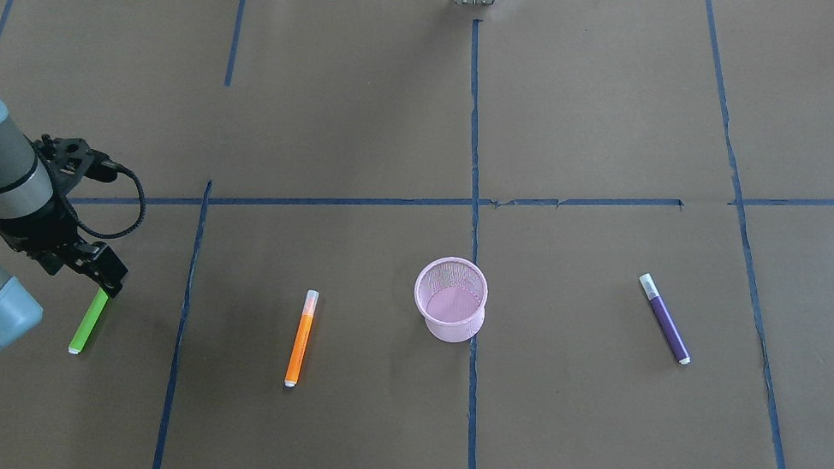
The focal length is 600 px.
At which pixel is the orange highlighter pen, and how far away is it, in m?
(297, 354), 0.803 m
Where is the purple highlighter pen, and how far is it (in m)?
(664, 318), 0.826 m
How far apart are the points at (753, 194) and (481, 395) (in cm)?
50.9
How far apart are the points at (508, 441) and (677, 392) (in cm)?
23.6
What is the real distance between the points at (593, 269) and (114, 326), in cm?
67.2
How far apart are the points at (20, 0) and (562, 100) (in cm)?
94.2
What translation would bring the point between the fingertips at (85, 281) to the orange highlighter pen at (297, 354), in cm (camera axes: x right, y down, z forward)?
28.5, 9.9, 0.0
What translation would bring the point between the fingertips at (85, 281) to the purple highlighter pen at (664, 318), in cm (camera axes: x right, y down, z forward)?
78.3, 5.2, 2.3
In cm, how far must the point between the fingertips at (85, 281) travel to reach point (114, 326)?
7.1
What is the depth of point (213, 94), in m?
0.966
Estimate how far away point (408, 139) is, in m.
0.935
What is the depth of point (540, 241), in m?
0.882
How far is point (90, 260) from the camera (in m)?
0.710
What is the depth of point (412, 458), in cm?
76.5
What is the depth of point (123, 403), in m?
0.788
